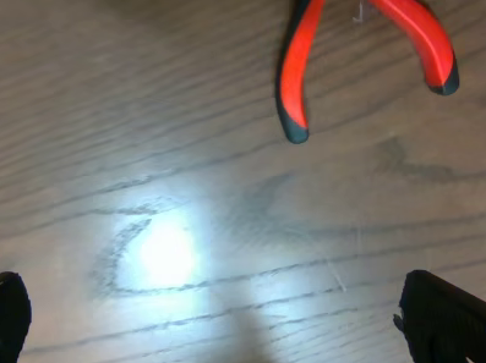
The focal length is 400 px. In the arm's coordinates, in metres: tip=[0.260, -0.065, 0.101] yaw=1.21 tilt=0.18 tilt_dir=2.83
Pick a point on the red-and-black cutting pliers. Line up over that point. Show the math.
Red-and-black cutting pliers: pixel (426, 34)
Going straight down, the gripper lands at: (210, 171)
Error right in the image ~ 0.093 m
Error up in the image ~ 0.067 m
Image right, in the arm's axes = (cos(yaw), sin(yaw)) = (cos(1.21), sin(1.21)) = (0.353, 0.936)
Image up, in the arm's axes = (-sin(yaw), cos(yaw)) = (-0.936, 0.353)
Move = error right * image right + error up * image up = 0.093 * (0.353, 0.936) + 0.067 * (-0.936, 0.353) = (-0.030, 0.111) m
New position = tip + move = (0.260, -0.065) + (-0.030, 0.111) = (0.230, 0.046) m
Length of the move = sqrt((-0.030)**2 + 0.111**2) = 0.115 m
Lined up already (within 0.02 m)? 0.115 >= 0.02, so no
